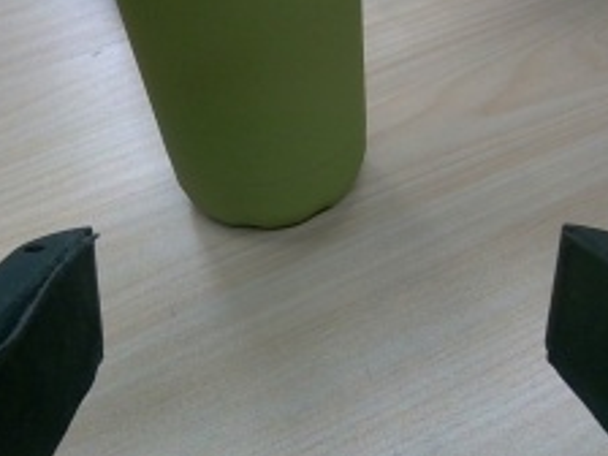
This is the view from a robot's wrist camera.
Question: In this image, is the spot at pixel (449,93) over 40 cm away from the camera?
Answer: No

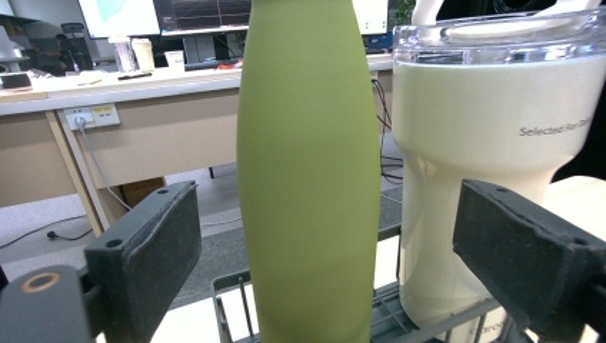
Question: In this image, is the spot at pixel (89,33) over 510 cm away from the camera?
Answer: No

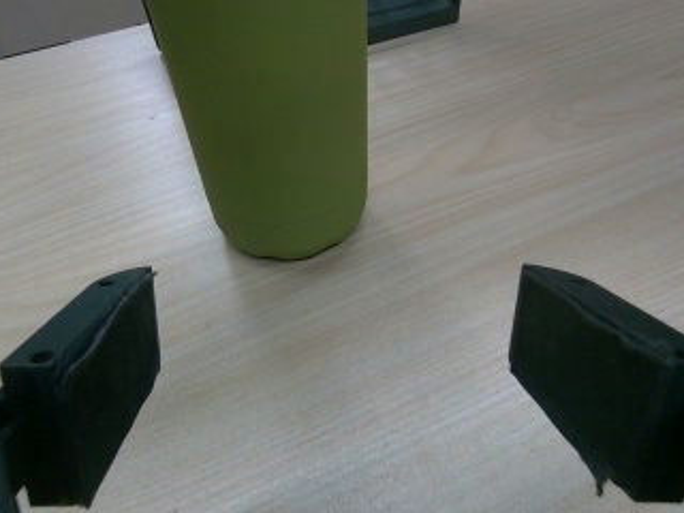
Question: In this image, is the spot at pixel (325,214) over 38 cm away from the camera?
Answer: No

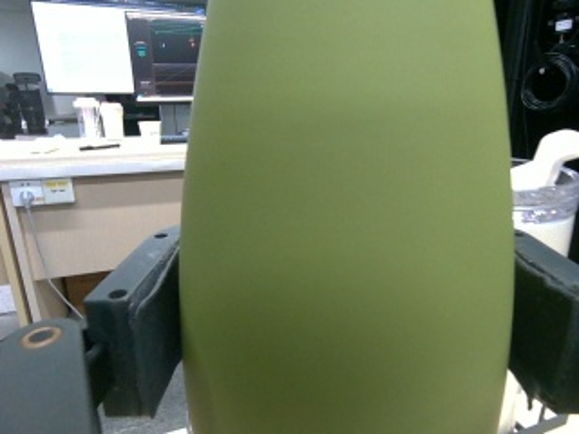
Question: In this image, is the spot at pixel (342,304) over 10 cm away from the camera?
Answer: No

